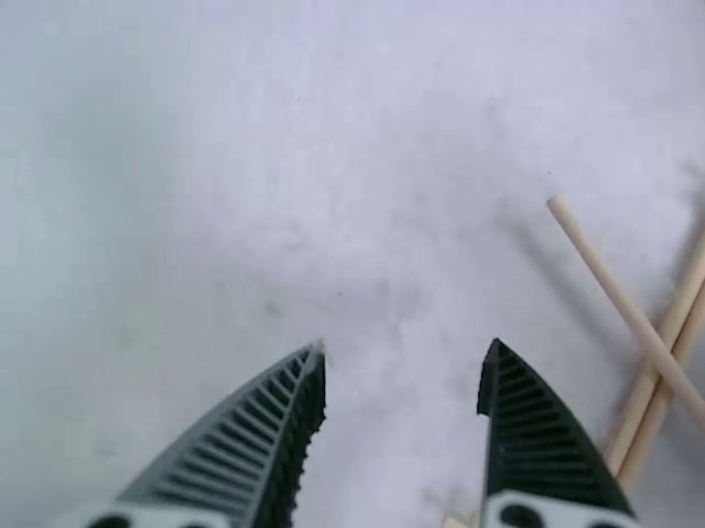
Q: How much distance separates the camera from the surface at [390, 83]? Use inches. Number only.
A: 6.3
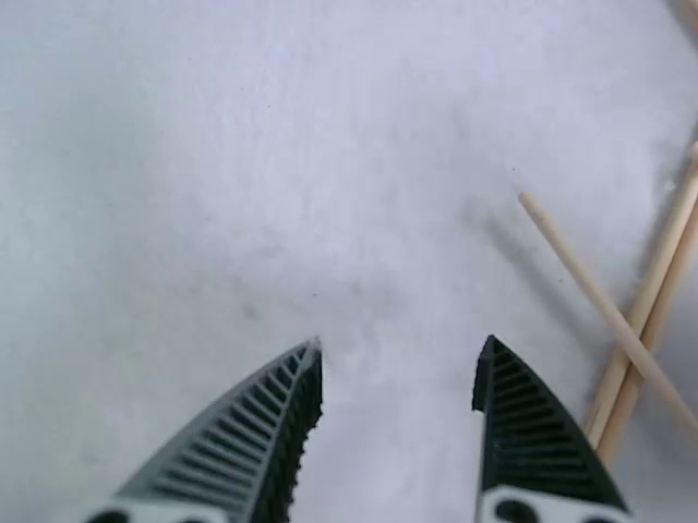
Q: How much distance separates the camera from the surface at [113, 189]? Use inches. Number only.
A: 6.6
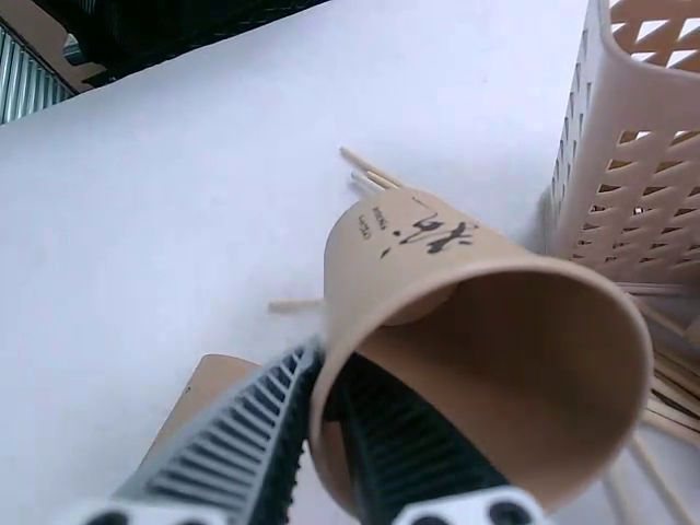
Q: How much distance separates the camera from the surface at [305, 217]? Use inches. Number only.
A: 11.6
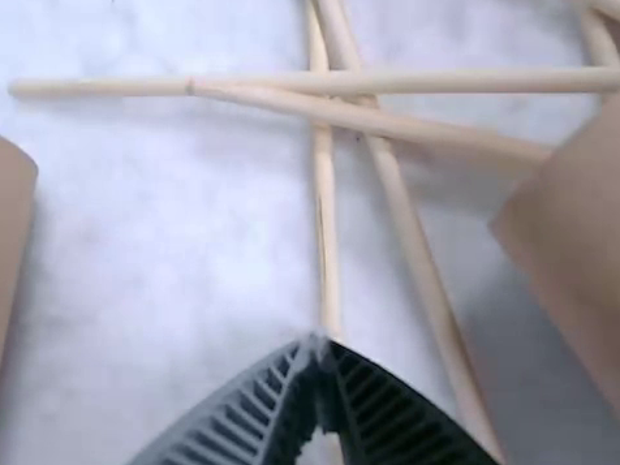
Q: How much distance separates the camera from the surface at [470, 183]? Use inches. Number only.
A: 5.4
